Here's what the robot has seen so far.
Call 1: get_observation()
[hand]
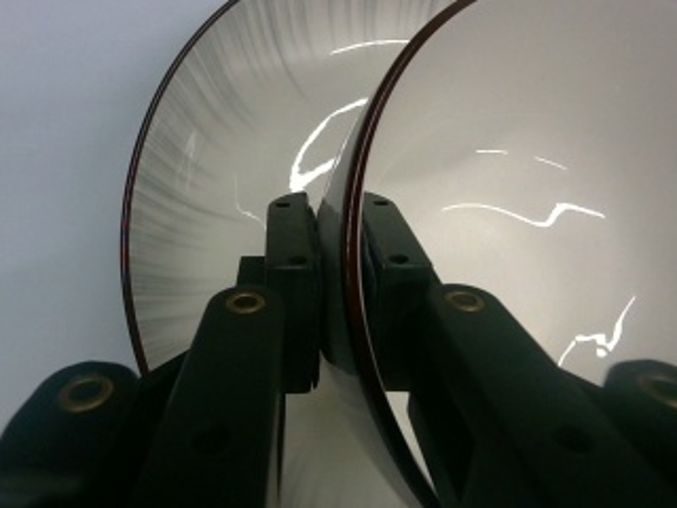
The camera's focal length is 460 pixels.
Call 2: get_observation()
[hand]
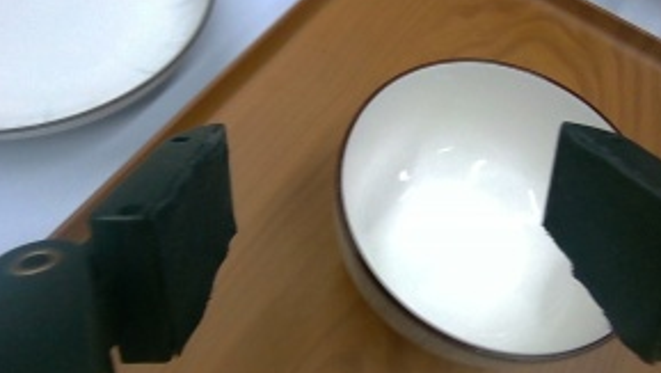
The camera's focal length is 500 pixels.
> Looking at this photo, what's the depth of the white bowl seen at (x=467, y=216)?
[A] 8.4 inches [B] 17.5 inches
A
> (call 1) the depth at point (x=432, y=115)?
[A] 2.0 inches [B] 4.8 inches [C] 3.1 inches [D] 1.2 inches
B
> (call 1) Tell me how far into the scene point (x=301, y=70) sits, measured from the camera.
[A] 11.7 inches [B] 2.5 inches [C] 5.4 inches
C
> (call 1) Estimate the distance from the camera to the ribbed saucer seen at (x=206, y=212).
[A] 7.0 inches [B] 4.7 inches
B
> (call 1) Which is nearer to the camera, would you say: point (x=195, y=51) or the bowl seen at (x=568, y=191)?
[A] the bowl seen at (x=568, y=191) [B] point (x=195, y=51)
B
